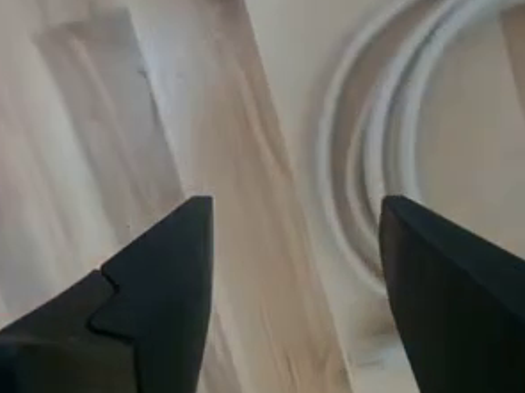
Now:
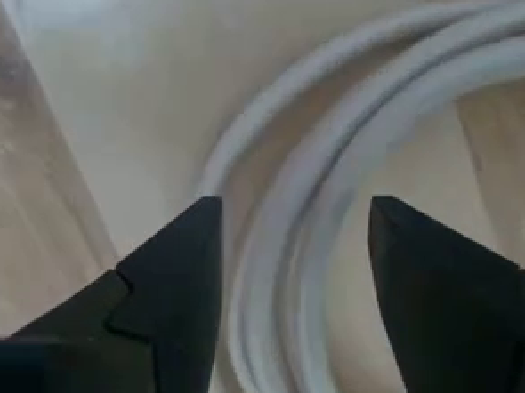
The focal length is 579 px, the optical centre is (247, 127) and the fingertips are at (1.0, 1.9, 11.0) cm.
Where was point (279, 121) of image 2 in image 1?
[386, 31]
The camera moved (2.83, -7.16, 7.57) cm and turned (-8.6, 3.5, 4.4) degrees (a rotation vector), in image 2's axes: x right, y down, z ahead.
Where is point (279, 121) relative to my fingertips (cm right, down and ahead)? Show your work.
In image 1: (386, 31)
Lens distortion: small
Without the rotation = (386, 31) rotated by (8.6, -3.5, -4.4) degrees = (342, -69)
Disparity in y = -69 − 121 = -190 px
Pixels from centre = -69 − 127 = -196 px
Depth = (focal length × move down − pixels from centre × move ahead) / disparity = (579 × (-7.16) − (-196) × 7.57) / (-190) = (-4145.64 − (-1483.72)) / (-190) = -2661.92 / (-190) = 14.0 cm
Right of the camera = (x − centre x) × depth / focal length = (279 − 247) × 14.0 / 579 = 0.8 cm
Down from the camera = (y − centre y) × depth / focal length = (121 − 127) × 14.0 / 579 = -0.1 cm
Offset = (right, down, depth) − fingertips = (0.8, -0.1, 14.0) − (1.0, 1.9, 11.0) = (-0.2, -2.0, 3.0) cm
Between the fingers? no
